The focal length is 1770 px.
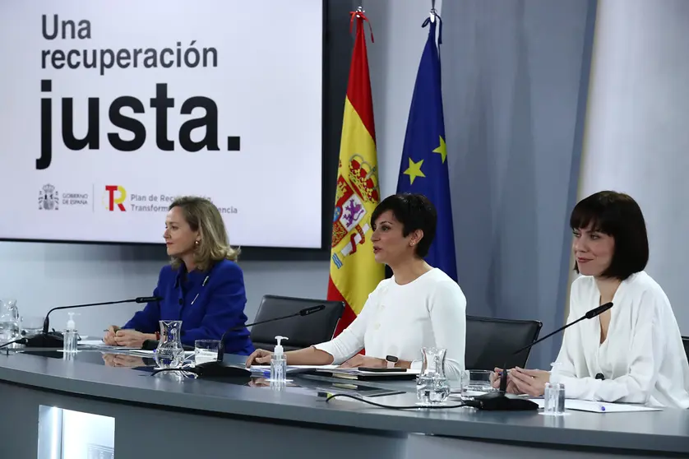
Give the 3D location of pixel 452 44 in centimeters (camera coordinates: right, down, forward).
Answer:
(55, -95, 902)

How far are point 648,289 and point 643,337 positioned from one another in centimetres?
17

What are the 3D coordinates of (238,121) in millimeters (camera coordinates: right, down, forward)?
(-571, -584, 9541)

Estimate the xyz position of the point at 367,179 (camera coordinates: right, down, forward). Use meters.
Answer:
(0.12, -0.25, 8.79)

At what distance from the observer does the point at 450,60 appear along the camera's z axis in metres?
9.05

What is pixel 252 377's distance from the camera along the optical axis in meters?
4.97

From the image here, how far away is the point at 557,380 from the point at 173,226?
338cm

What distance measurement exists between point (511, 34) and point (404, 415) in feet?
17.1

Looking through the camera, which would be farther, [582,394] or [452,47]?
[452,47]

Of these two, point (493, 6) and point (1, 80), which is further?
point (1, 80)

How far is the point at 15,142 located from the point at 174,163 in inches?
45.6

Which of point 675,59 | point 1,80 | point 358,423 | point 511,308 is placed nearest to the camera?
point 358,423

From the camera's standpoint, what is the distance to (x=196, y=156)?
9723 mm

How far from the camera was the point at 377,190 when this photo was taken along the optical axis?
8.81 meters

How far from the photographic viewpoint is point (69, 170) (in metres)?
10.2

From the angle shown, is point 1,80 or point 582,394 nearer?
point 582,394

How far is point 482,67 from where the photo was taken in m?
8.87

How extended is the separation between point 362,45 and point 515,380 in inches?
183

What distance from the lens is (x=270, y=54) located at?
9.36 metres

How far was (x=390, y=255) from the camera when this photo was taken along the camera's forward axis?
611cm

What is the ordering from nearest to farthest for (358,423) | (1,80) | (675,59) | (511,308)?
(358,423)
(675,59)
(511,308)
(1,80)

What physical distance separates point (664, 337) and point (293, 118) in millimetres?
4859

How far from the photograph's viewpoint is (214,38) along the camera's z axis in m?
9.62
